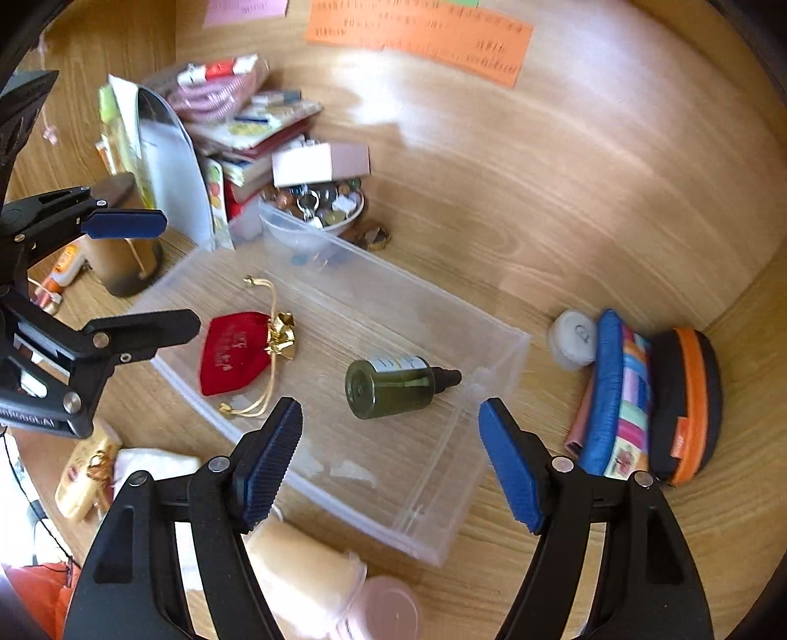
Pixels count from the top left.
[request] So which is further, the small white round case located at (573,339) or the blue patchwork pouch located at (614,399)?
[reply] It would be the small white round case.
[request] What distance separates the dark green dropper bottle located at (393,387) from the camera, in centimeters?
[reply] Approximately 19.2 cm.
[request] the depth at the cream-coloured roll located at (300,571), in centimeters?
[reply] The cream-coloured roll located at (300,571) sits about 11.4 cm away.
[request] Ignore everything else; how wide is the dark green dropper bottle located at (393,387), in centimeters?
[reply] Somewhere near 3.7 cm.
